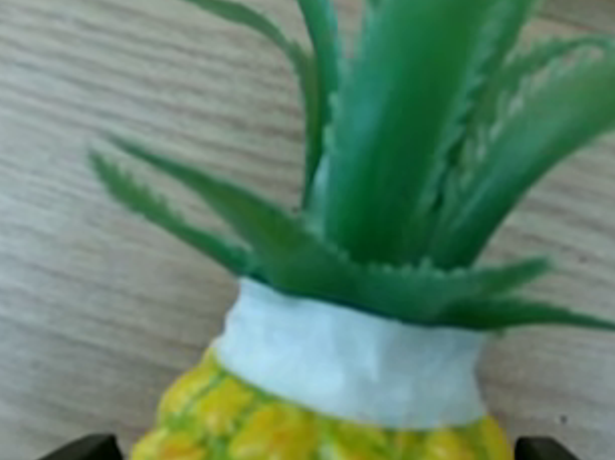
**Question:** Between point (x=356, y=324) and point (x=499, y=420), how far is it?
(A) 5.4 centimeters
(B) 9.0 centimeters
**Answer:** (A)

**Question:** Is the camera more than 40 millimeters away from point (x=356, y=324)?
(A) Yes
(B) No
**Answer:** (A)

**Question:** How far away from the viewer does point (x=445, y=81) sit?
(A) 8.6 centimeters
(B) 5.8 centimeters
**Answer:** (A)

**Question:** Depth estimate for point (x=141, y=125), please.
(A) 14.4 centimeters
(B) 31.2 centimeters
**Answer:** (A)

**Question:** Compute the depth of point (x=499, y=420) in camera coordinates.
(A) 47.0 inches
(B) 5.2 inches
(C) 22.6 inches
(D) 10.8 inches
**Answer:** (B)

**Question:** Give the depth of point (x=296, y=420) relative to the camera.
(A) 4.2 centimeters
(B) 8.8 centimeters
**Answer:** (B)

